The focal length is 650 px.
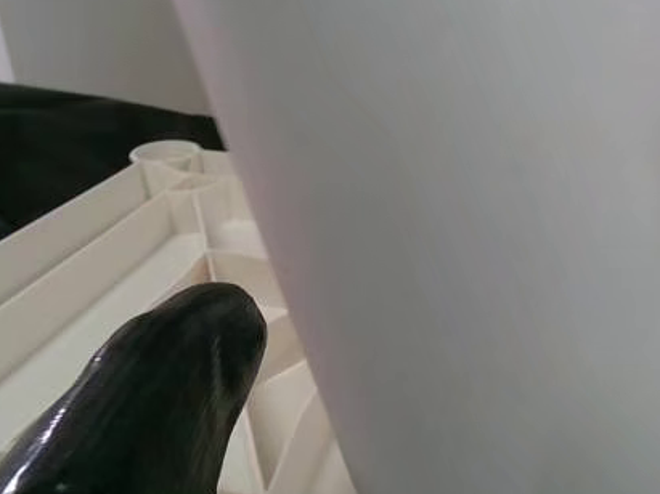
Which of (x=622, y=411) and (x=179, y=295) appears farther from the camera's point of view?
(x=179, y=295)

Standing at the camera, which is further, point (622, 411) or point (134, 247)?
point (134, 247)

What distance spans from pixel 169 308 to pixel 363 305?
3.5 centimetres

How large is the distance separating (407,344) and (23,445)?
39 mm

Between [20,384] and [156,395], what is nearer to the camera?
[156,395]

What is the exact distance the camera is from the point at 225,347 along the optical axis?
0.084m

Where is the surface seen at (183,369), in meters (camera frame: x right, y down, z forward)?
(-0.016, 0.014, 0.074)

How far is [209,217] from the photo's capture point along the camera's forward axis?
42.6cm

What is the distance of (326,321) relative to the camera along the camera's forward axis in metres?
0.069

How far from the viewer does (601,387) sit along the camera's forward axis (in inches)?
2.28

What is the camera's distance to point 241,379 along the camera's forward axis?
88 mm

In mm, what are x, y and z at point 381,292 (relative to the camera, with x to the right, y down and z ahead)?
(5, 4, 61)

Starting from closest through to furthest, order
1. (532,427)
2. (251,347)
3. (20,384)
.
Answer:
(532,427) < (251,347) < (20,384)

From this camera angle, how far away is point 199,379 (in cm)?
7.7

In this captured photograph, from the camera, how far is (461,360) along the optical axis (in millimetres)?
59

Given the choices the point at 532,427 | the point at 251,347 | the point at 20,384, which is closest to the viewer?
the point at 532,427

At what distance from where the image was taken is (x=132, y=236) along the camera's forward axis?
1.302 ft

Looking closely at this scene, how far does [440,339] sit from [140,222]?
368mm

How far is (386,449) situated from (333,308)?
16mm

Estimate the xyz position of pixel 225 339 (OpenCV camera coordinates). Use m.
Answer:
(-0.013, 0.012, 0.085)

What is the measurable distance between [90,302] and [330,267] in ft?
1.044

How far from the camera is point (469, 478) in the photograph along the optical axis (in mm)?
61

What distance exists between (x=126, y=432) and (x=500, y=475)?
36 millimetres
